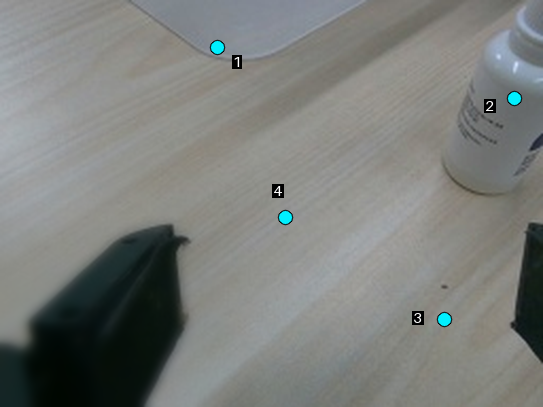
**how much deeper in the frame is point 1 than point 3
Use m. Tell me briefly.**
The depth of point 1 exceeds that of point 3 by 0.088 m.

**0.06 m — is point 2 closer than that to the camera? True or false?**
False.

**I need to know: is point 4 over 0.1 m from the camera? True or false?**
True.

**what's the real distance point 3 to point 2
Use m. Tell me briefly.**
Between point 3 and point 2, the distance is 0.072 m.

